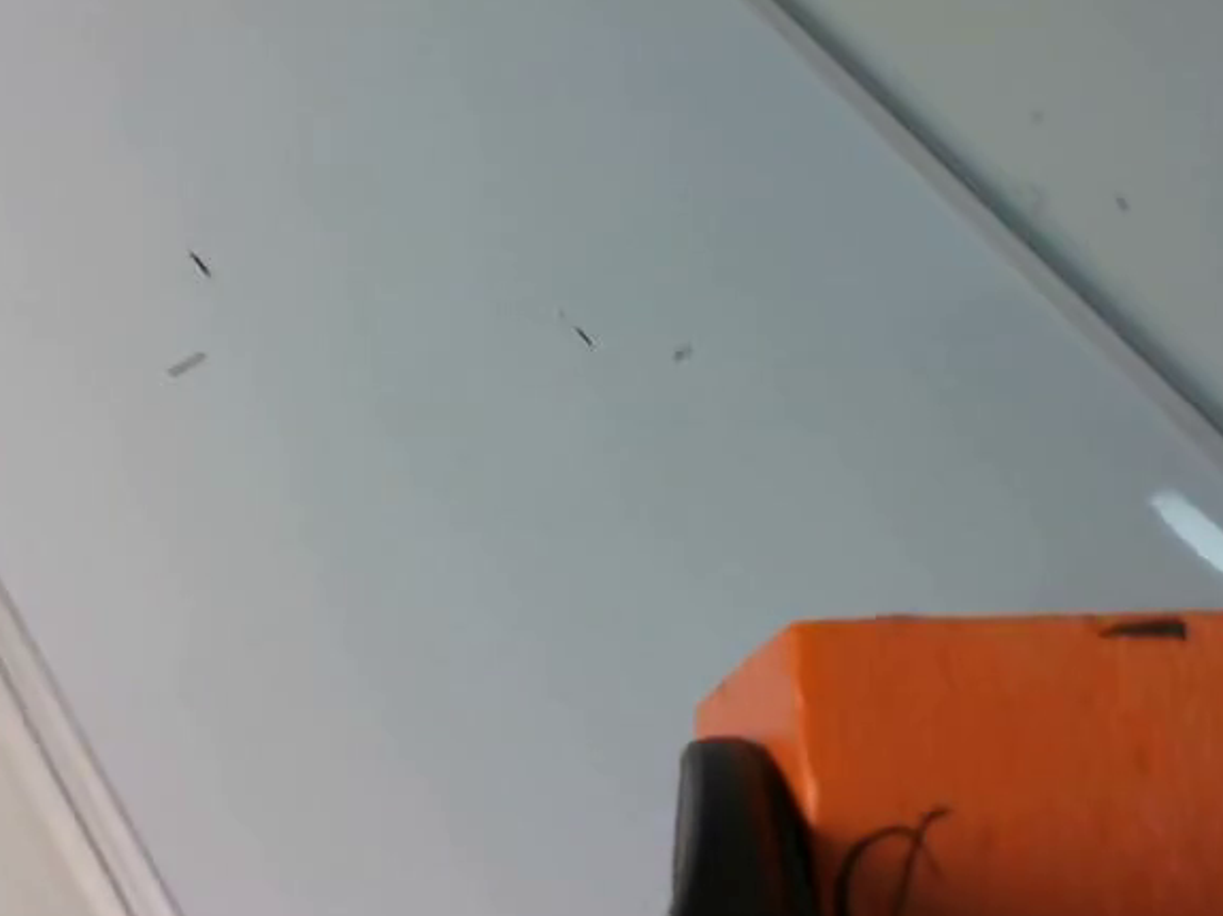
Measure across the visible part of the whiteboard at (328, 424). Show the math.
True size ≈ 36.7 cm
Edge pixels: (13, 595), (871, 131)
Apparent size = sqrt((871 - 13)^2 + (595 - 131)^2) = 975 px
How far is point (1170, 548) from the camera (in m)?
0.451
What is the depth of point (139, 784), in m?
0.382
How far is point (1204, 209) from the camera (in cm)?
54.2
